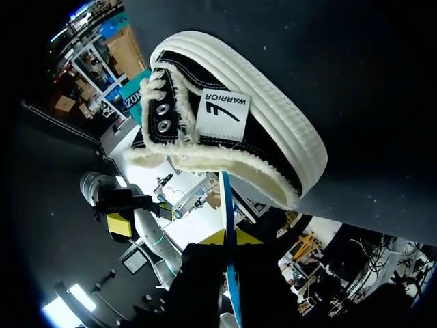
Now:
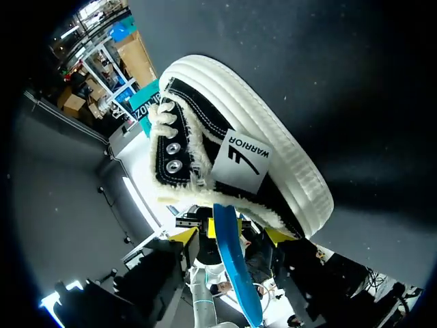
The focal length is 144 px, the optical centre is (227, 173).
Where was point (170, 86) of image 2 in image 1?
[161, 57]
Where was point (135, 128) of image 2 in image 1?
[126, 126]
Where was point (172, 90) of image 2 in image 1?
[162, 60]
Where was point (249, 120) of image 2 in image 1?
[234, 74]
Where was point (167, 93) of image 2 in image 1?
[158, 63]
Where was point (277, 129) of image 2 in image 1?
[260, 80]
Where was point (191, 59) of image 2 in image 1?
[181, 34]
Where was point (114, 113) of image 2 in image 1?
[104, 112]
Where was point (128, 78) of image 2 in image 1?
[118, 76]
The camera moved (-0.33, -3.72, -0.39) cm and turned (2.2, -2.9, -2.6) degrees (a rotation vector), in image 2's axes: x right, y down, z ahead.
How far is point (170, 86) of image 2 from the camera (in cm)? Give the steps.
Same point in image 1: (161, 57)
Lens distortion: too large to triangulate
Estimated depth ~ 12.1 cm
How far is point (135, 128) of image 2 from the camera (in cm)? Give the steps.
Same point in image 1: (126, 126)
Lens distortion: too large to triangulate
Estimated depth ~ 272.3 cm
